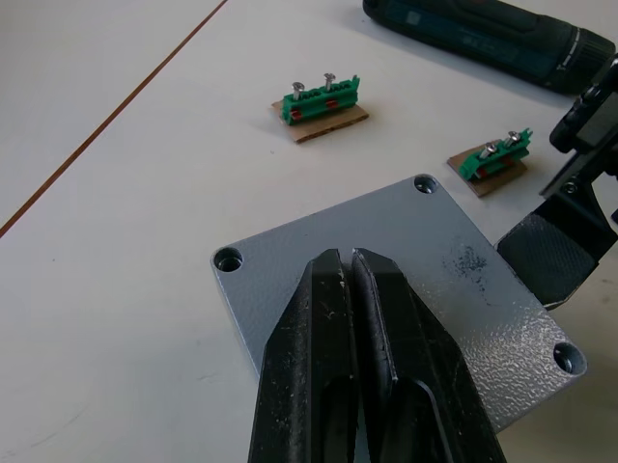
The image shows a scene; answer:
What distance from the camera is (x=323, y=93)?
0.682ft

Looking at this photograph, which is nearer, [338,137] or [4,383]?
[4,383]

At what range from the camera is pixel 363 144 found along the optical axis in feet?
0.707

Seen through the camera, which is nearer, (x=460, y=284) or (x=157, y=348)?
(x=460, y=284)

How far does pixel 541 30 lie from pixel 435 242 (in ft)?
0.733

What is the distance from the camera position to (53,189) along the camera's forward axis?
0.169 meters

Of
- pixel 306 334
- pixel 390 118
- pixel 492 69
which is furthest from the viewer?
pixel 492 69

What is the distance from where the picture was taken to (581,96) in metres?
0.142

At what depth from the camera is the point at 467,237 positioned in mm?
124

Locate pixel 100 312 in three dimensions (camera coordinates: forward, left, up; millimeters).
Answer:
(141, 79, -31)

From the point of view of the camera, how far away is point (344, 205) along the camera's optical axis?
118 mm

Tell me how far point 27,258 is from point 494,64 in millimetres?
303

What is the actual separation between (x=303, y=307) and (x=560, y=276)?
10.4 centimetres

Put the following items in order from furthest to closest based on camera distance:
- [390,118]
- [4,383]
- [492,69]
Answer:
[492,69] → [390,118] → [4,383]

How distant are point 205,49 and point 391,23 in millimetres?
134

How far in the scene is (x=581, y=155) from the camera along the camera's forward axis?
144 millimetres

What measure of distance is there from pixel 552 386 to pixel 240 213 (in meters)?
0.134

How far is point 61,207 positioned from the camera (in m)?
0.165

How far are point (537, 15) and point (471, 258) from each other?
229 mm

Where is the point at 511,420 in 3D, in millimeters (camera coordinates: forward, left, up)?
(90, -48, -46)

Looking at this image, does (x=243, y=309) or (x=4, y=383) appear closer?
(x=243, y=309)

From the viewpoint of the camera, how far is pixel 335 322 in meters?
0.067

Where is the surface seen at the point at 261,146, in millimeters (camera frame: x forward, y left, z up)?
(203, 26, 45)
